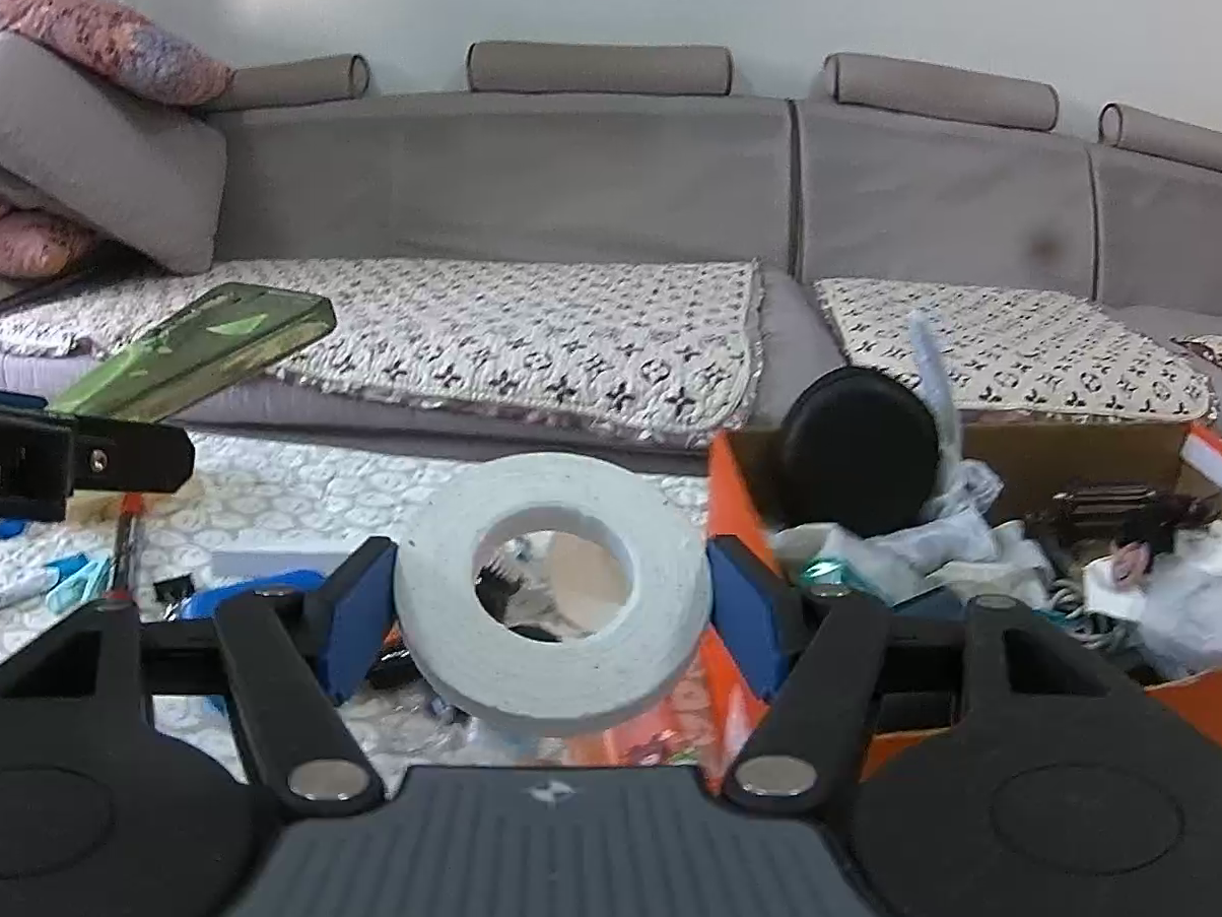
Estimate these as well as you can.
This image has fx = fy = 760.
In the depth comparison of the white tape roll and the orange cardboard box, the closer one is the white tape roll.
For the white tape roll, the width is 4.4 cm.
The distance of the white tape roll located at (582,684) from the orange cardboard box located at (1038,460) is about 22.8 cm.
